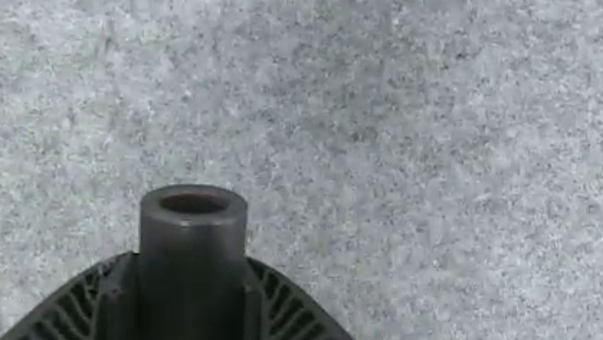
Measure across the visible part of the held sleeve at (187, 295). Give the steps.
Actual size ~ 2.0 cm
Endpoints: (140, 295), (243, 295)
Apparent size = 243 - 140 = 103 px
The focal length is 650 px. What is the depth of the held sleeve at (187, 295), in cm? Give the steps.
Depth = focal length * actual size / apparent size = 650 * 2.0 / 103 = 12.6 cm
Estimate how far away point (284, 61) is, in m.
0.265
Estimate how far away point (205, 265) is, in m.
0.120
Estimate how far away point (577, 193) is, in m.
0.270
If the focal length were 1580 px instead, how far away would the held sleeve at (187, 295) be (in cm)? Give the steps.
Depth = focal length * actual size / apparent size = 1580 * 2.0 / 103 = 30.7 cm
